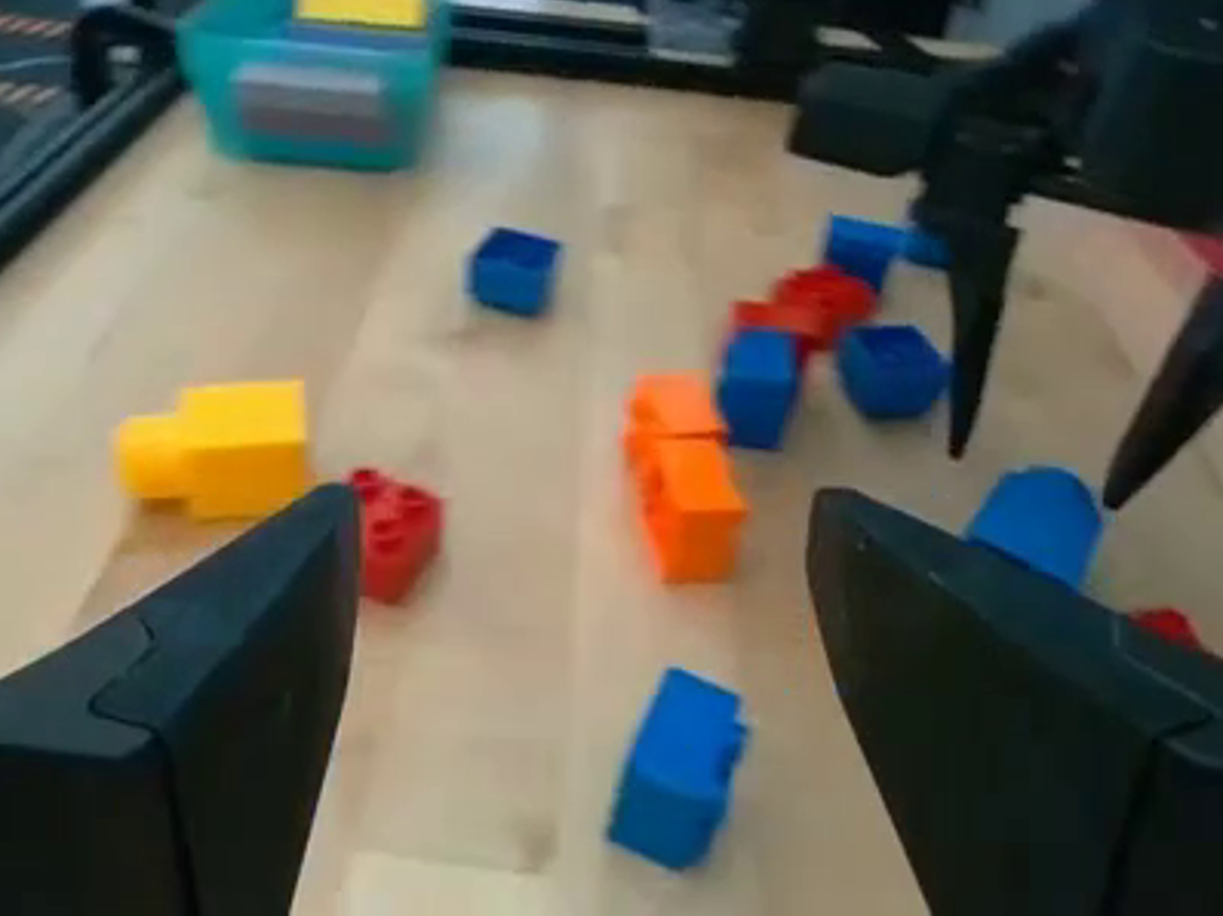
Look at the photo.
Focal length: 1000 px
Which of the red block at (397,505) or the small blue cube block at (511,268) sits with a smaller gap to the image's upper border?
the small blue cube block
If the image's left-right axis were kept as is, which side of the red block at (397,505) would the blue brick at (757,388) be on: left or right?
right
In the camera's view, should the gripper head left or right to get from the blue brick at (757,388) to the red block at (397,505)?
left
